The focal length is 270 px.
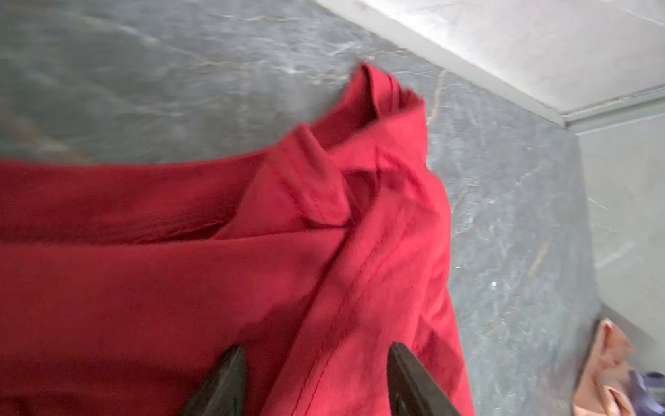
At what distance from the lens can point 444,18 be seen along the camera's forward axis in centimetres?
21.0

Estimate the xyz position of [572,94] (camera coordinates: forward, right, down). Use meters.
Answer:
(0.406, 0.340, -0.150)

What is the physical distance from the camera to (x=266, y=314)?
0.098m

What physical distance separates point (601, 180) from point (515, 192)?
360mm

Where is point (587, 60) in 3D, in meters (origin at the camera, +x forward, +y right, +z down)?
(0.309, 0.274, -0.148)

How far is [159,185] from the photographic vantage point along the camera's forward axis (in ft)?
0.277

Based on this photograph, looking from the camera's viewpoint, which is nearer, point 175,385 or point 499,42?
point 175,385

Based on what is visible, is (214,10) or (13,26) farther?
(214,10)

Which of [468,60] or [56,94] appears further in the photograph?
[468,60]

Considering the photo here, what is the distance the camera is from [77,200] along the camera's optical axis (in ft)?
0.235

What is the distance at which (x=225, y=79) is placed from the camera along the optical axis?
102 millimetres

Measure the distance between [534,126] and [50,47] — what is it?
16.06 inches

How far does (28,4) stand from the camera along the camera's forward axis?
6.9cm

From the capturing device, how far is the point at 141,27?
0.282ft

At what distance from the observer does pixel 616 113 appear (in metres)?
0.460

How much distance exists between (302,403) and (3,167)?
112mm

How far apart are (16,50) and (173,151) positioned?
0.043 m
